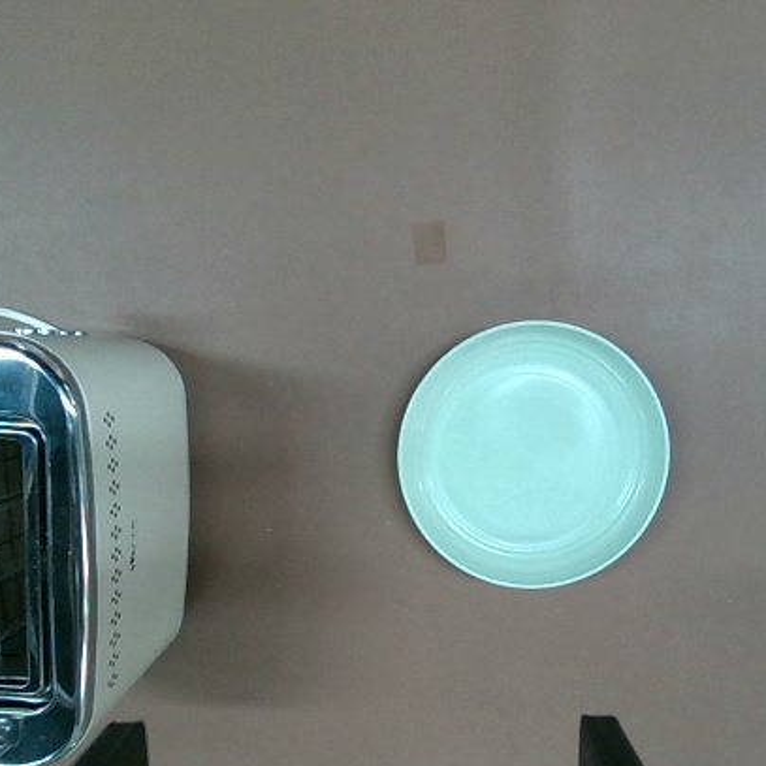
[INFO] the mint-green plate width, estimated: 20.0 cm
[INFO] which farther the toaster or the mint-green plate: the mint-green plate
